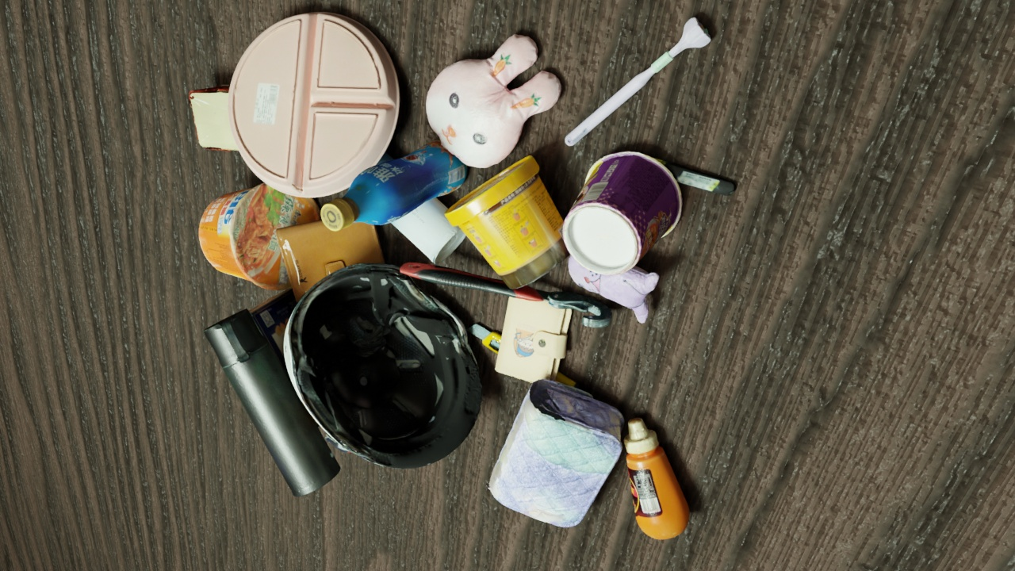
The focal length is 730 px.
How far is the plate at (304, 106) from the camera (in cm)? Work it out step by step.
Opposite edges: (313, 12), (313, 198)
Real span parallel to the image plane ≈ 22.7 cm
Apparent span = 198 - 12 = 186 px
Depth = focal length × real span / apparent span = 730 × 22.7 / 186 = 89.1 cm
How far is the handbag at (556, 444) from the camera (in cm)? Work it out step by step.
Opposite edges: (588, 392), (532, 518)
Real span parallel to the image plane ≈ 17.9 cm
Apparent span = √((588 - 532)² + (518 - 392)²) = 138 px
Depth = focal length × real span / apparent span = 730 × 17.9 / 138 = 94.7 cm
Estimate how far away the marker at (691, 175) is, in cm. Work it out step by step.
Opposite edges: (658, 161), (735, 184)
Real span parallel to the image plane ≈ 8.4 cm
Apparent span = √((735 - 658)² + (184 - 161)²) = 80 px
Depth = focal length × real span / apparent span = 730 × 8.4 / 80 = 76.7 cm
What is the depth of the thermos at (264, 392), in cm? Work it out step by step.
Opposite edges: (226, 318), (319, 489)
Real span parallel to the image plane ≈ 24.5 cm
Apparent span = √((319 - 226)² + (489 - 318)²) = 195 px
Depth = focal length × real span / apparent span = 730 × 24.5 / 195 = 91.7 cm
